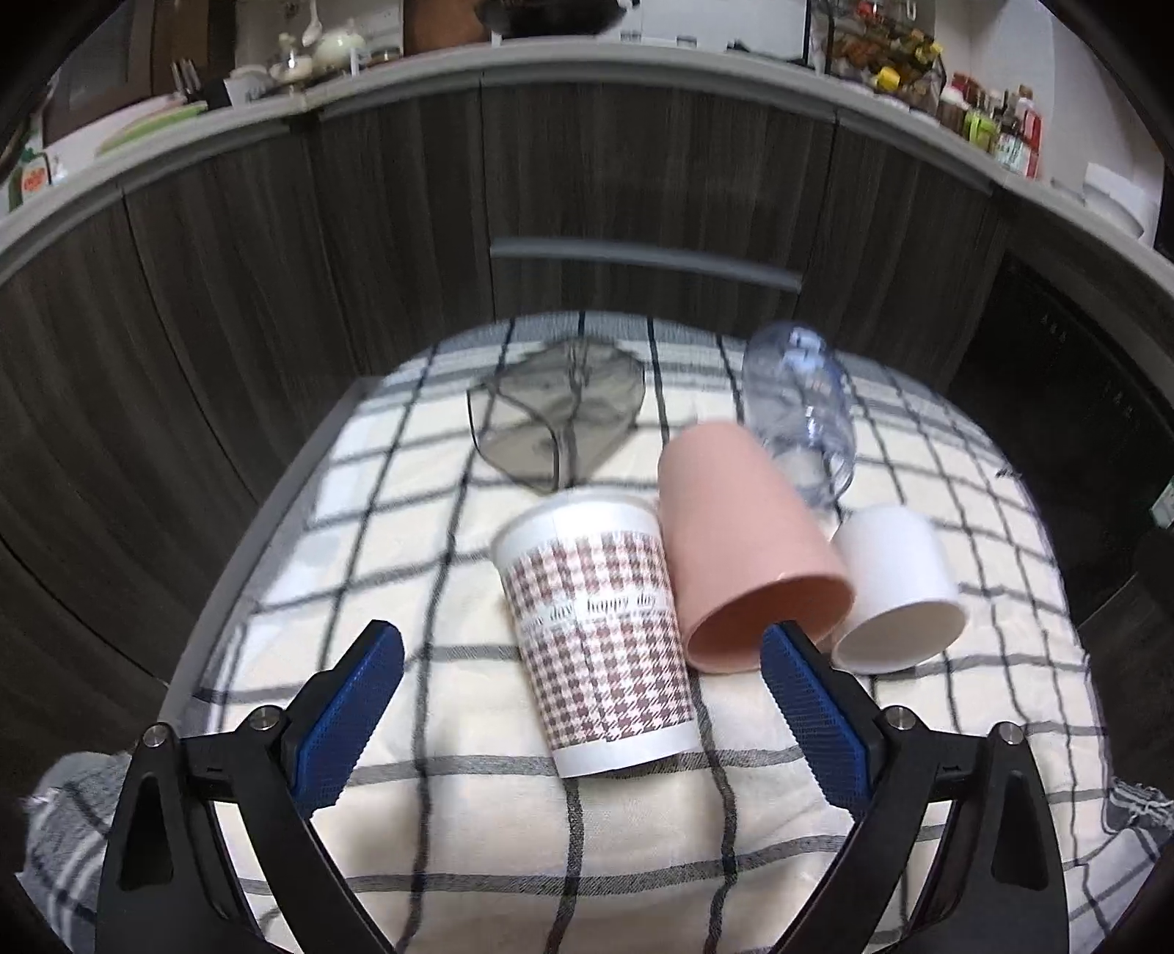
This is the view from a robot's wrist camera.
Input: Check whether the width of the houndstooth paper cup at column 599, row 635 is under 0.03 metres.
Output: No.
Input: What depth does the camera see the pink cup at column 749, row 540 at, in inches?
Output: About 6.2 inches.
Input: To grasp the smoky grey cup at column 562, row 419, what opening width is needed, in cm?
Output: It measures about 11.1 centimetres.
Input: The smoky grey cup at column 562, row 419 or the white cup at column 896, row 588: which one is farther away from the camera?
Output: It would be the smoky grey cup.
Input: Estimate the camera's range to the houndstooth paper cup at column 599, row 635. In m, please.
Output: Close to 0.140 metres.
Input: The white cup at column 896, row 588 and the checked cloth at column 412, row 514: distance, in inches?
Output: I'd say 9.6 inches.
